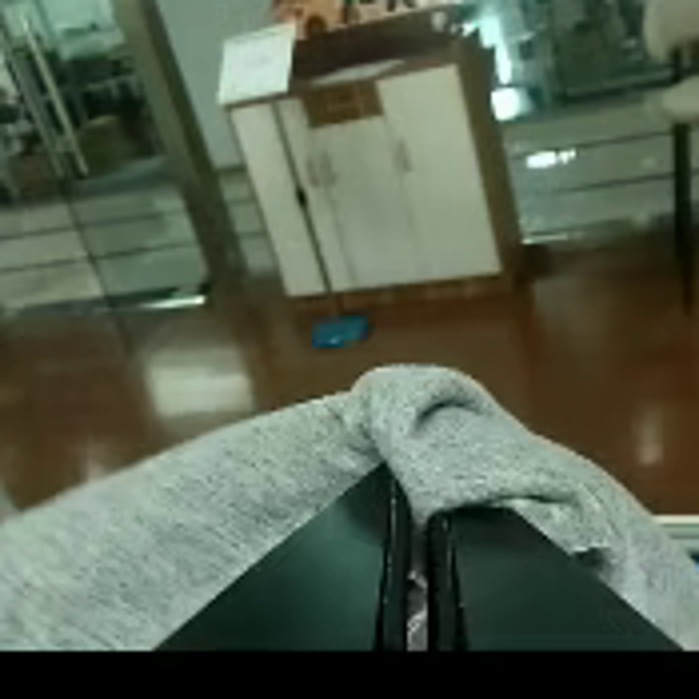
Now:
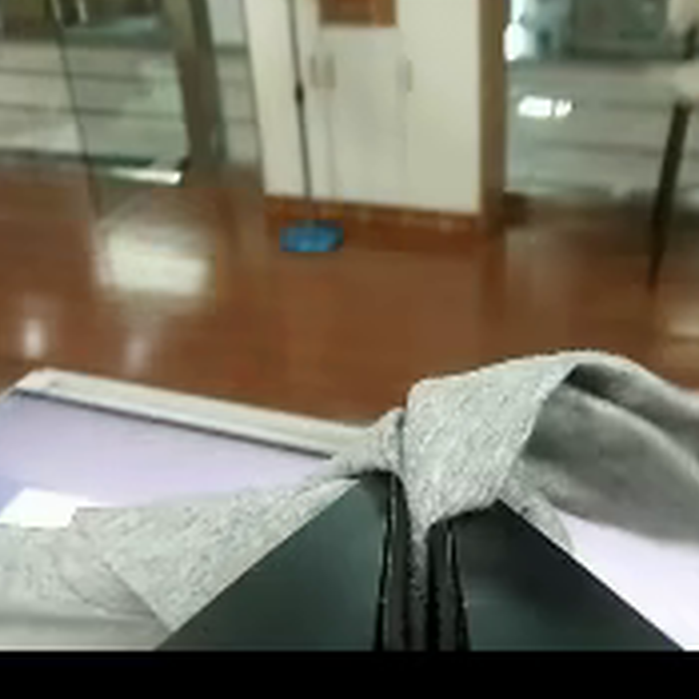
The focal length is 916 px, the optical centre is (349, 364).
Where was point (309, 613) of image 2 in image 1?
on the gripper
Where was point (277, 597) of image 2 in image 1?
on the gripper
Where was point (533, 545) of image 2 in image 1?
on the gripper
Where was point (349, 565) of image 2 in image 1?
on the gripper
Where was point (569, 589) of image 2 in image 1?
on the gripper
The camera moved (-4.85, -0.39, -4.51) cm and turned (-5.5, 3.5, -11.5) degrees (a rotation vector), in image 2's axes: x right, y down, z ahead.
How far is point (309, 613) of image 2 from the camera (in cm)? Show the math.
In image 1: it moves with the camera, so can't triangulate
Estimated depth ≈ 11.0 cm
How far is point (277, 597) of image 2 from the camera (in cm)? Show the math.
In image 1: it moves with the camera, so can't triangulate
Estimated depth ≈ 11.4 cm
